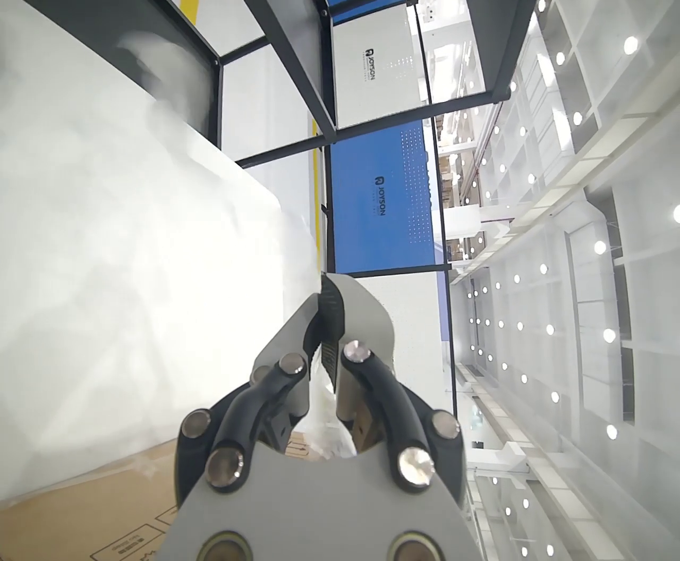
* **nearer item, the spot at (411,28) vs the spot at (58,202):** The spot at (58,202).
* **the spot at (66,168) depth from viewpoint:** 21.6 centimeters.
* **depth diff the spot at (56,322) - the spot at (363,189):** -223.0 centimeters.
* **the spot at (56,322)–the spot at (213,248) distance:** 19.4 centimeters.
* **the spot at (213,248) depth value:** 37.4 centimeters.
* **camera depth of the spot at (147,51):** 55.0 centimeters.
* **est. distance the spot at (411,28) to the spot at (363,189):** 184.6 centimeters.
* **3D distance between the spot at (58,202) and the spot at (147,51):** 60.2 centimeters.
